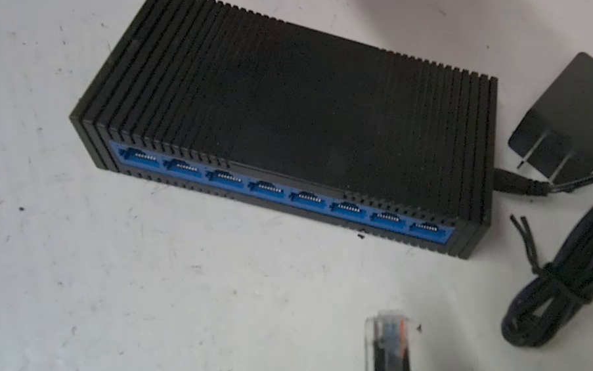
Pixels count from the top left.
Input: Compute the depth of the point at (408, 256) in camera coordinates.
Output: Roughly 0.162 meters from the viewpoint.
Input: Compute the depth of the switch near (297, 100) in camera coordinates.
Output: Roughly 0.163 meters from the viewpoint.
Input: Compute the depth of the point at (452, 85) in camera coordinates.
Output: Roughly 0.168 meters from the viewpoint.
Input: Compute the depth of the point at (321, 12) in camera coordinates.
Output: Roughly 0.222 meters from the viewpoint.
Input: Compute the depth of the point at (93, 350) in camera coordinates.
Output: Roughly 0.150 meters from the viewpoint.
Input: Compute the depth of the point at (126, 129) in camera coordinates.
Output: Roughly 0.156 meters from the viewpoint.
